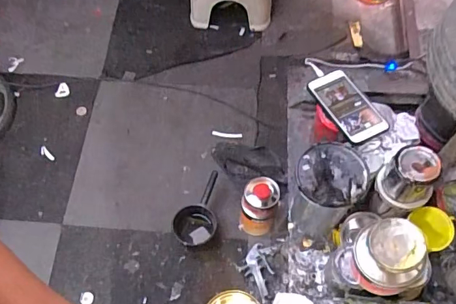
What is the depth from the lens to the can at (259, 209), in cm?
137.8
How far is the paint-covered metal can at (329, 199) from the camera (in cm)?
79.1
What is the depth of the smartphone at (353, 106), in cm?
81.7
